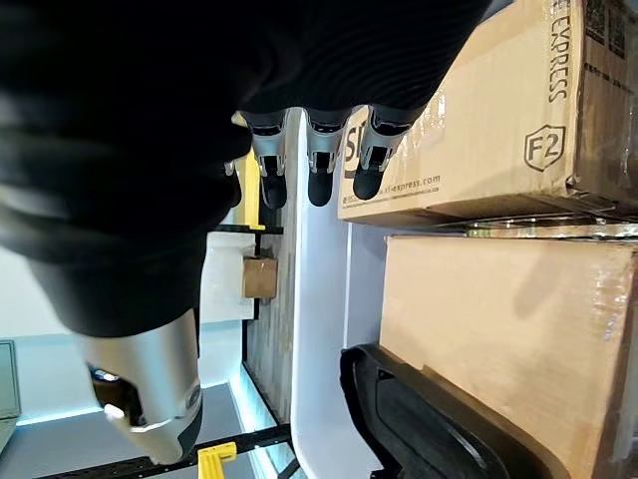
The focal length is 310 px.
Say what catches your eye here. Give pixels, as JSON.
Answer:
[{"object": "printed carton", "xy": [479, 120]}]

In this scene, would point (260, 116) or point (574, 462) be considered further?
point (574, 462)

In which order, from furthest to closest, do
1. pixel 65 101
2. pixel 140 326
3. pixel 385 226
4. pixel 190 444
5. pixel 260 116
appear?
pixel 385 226 > pixel 260 116 > pixel 190 444 > pixel 140 326 > pixel 65 101

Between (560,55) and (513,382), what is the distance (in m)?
0.247

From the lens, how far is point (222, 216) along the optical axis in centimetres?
6.5

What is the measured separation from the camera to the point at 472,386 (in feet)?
0.981

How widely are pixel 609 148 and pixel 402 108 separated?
0.222 meters

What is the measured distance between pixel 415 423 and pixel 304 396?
0.208 metres

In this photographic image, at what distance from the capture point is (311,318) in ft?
1.588

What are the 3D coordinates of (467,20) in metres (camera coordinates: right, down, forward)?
(0.034, -0.049, 0.065)

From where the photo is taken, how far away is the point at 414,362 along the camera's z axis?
0.371 metres

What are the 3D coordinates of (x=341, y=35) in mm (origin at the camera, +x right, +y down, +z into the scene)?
(8, -45, 64)

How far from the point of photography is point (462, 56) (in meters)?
0.271

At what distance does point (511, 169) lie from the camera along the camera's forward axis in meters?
0.237

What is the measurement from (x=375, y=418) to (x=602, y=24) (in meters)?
0.425

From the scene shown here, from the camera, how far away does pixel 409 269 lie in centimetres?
38.3

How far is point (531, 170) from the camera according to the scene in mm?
225

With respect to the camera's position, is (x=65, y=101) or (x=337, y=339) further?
(x=337, y=339)
